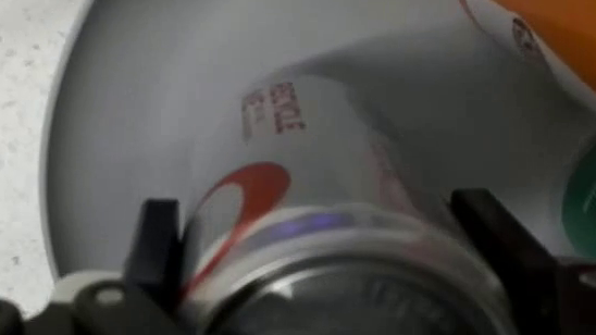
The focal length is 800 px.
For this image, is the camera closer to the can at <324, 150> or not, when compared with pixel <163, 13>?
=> Yep
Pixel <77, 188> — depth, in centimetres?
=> 25.5 centimetres
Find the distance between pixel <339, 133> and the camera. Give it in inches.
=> 7.1 inches
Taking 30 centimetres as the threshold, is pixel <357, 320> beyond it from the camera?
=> Nope
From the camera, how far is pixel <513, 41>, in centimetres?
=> 19.9 centimetres
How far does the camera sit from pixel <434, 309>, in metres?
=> 0.135 metres
